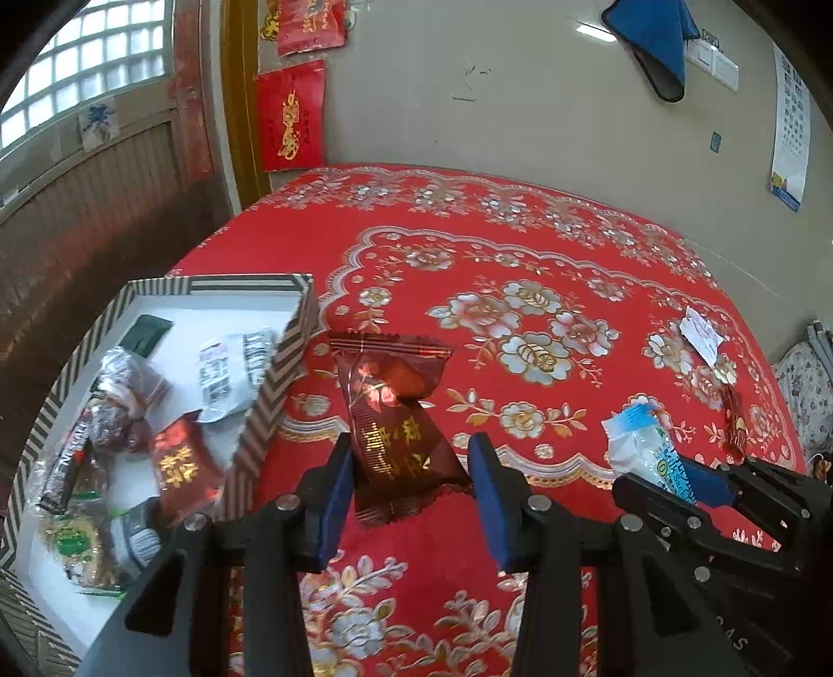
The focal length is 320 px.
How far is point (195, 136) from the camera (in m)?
0.418
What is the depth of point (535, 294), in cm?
28.4
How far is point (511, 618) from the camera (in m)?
0.113
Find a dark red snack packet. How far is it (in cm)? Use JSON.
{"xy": [406, 464], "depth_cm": 10.0}
